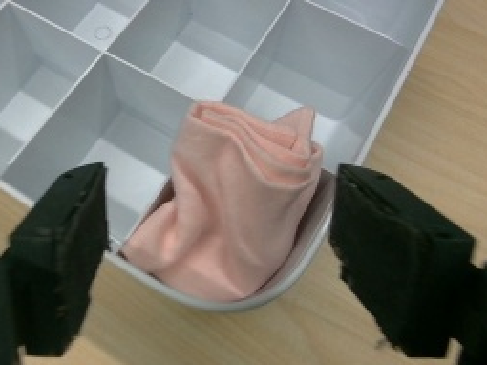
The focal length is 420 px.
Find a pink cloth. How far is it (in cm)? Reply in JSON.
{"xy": [211, 241], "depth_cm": 16.7}
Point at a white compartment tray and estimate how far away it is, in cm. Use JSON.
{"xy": [41, 48], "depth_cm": 24.0}
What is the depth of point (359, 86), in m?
0.233
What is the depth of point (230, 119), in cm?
16.3
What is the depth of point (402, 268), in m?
0.072
